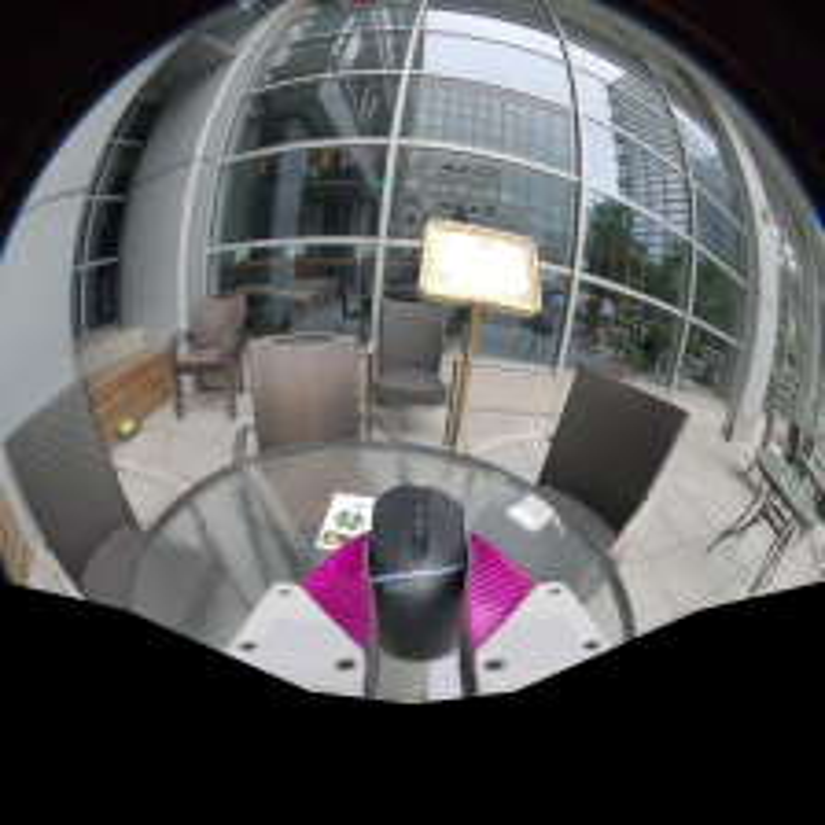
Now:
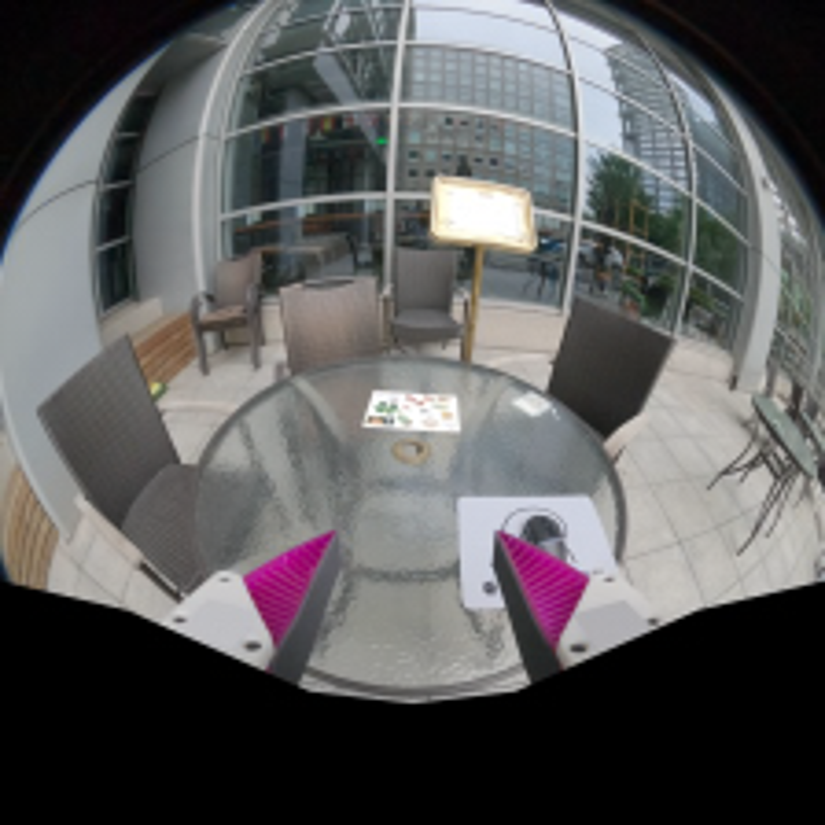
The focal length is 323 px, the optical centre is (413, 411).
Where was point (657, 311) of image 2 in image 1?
[651, 364]
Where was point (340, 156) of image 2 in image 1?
[338, 196]
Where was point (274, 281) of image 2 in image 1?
[258, 325]
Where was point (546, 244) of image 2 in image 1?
[543, 300]
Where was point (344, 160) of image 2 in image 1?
[341, 201]
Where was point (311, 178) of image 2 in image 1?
[307, 218]
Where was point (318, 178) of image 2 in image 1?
[314, 218]
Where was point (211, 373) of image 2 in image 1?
[186, 418]
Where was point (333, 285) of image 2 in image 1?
[308, 341]
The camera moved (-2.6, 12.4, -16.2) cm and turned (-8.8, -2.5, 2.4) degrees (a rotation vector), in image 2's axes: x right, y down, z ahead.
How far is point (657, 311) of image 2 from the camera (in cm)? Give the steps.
Same point in image 1: (651, 364)
Lens distortion: too large to triangulate
Depth by eye ≈ 287.5 cm
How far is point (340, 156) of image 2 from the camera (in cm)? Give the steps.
Same point in image 1: (338, 196)
Lens distortion: too large to triangulate
Depth by eye ≈ 226.7 cm
